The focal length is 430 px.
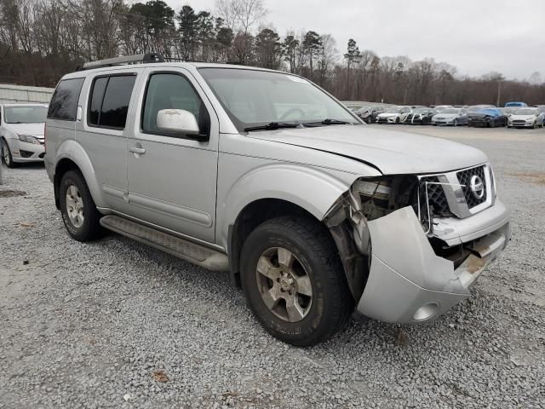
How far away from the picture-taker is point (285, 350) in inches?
114

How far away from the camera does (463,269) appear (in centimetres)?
260

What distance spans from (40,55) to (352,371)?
54.0 meters

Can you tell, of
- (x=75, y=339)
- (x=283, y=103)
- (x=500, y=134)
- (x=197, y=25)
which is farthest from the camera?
(x=197, y=25)

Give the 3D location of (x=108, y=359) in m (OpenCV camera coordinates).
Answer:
(-1.07, 1.01, 2.77)

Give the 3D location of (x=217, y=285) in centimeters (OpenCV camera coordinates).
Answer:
(-51, 74, 393)

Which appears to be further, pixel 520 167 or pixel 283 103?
pixel 520 167

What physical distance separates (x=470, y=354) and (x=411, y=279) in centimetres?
100

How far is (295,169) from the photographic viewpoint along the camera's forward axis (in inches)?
108

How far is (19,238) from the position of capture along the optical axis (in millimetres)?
5195

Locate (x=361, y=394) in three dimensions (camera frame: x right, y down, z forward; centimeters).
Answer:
(52, 111, 250)

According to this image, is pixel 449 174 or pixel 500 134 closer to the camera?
pixel 449 174

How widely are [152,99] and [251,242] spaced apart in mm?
1806

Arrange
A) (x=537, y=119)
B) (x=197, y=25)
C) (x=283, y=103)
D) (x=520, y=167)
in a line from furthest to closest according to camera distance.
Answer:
(x=197, y=25)
(x=537, y=119)
(x=520, y=167)
(x=283, y=103)

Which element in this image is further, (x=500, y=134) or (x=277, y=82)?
(x=500, y=134)

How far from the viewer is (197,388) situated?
8.21 ft

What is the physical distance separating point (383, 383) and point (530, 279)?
2359 millimetres

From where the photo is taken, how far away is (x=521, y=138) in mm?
22844

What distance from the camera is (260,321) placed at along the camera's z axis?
3070 mm

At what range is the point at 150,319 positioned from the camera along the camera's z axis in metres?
3.27

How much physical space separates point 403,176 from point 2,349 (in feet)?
9.31

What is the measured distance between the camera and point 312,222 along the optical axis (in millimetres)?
2789

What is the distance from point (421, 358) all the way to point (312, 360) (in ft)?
2.42
